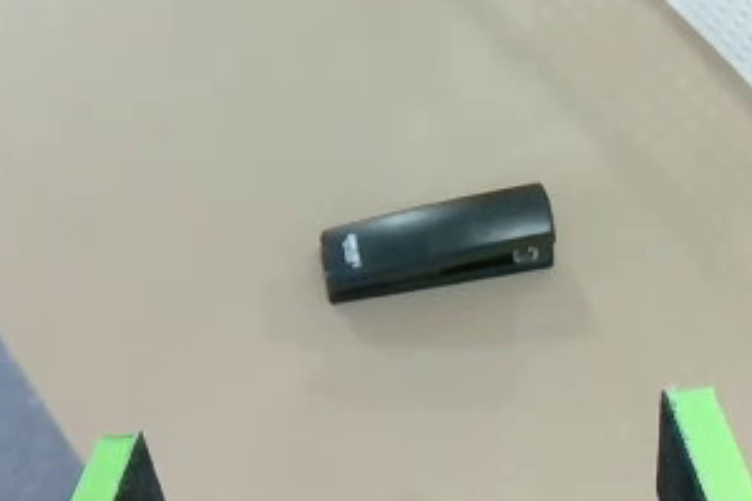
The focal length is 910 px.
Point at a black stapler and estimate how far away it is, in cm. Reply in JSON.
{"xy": [489, 235], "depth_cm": 43.2}
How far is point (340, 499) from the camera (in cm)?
43.3
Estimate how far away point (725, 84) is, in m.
0.512
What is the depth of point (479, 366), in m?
0.455
